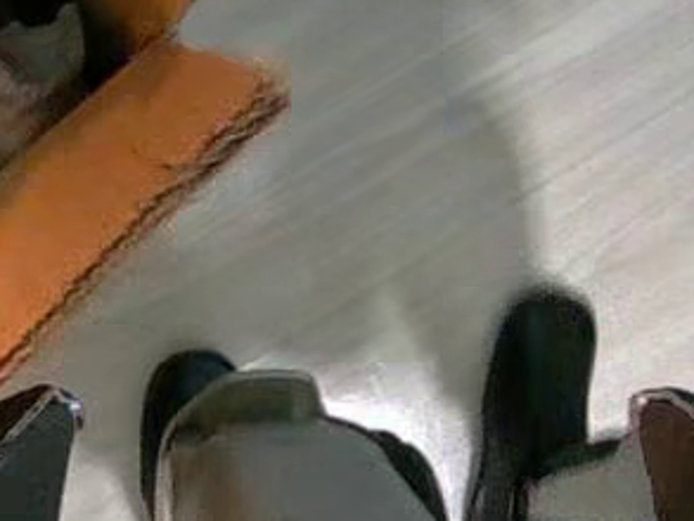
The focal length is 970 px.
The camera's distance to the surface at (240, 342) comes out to 24.5 in.
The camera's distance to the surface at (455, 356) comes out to 25.8 in.
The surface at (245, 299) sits 24.5 in from the camera.
